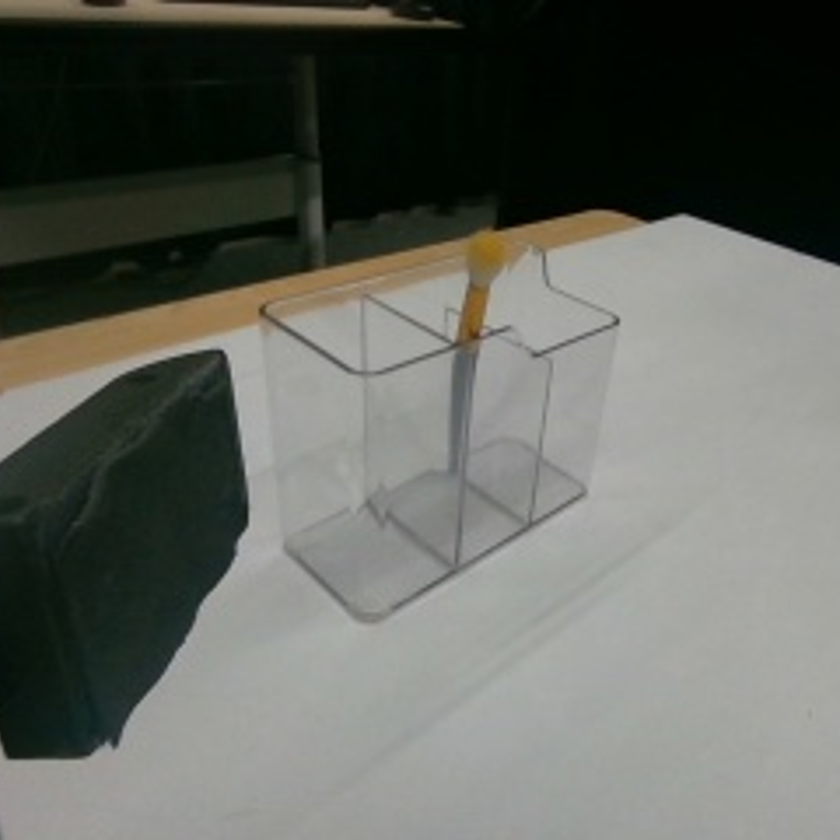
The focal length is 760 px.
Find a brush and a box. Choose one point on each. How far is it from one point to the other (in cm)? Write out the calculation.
Brush: at (470, 351), depth ≈ 24.3 cm
Box: at (439, 435), depth ≈ 25.0 cm
Gap in the image plane ≈ 2.9 cm
Depth gap = 25.0 - 24.3 = 0.7 cm
Total distance = sqrt(gap in the image plane^2 + depth gap^2) = sqrt(2.9^2 + 0.7^2) = 3.0 cm
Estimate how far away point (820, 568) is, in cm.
32.0
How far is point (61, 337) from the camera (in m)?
0.46
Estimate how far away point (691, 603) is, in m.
0.29
